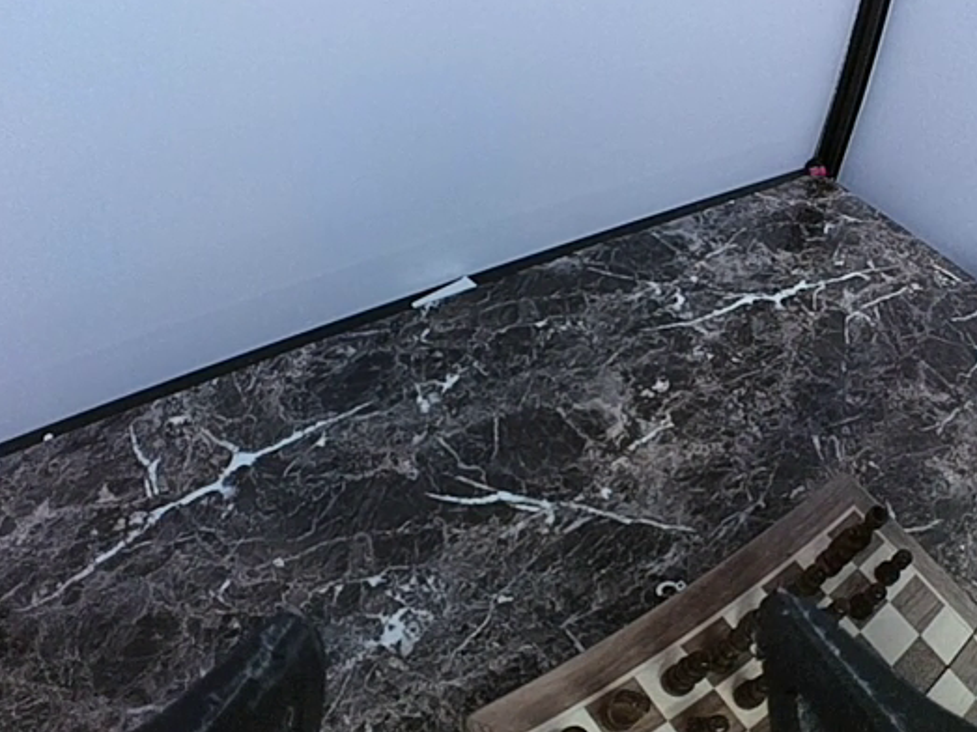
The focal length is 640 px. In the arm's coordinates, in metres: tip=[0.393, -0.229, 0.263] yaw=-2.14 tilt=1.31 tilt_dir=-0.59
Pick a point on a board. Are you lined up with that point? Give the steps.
Board: at (929, 630)
Going straight down, the gripper lands: below the picture
Gap right in the picture ≈ 0.250 m
Gap up in the picture ≈ 0.071 m
Picture right, in the arm's axes = (cos(yaw), sin(yaw)) = (cos(-2.14), sin(-2.14)) = (-0.539, -0.842)
Picture up, in the arm's axes = (-sin(yaw), cos(yaw)) = (0.842, -0.539)
Move = gap right × picture right + gap up × picture up = 0.250 × (-0.539, -0.842) + 0.071 × (0.842, -0.539) = (-0.075, -0.249) m
New position = tip + move = (0.393, -0.229) + (-0.075, -0.249) = (0.318, -0.478) m
Length of the move = √((-0.075)² + (-0.249)²) = 0.260 m
Lined up (within 0.02 m)? 0.260 ≥ 0.02, so no
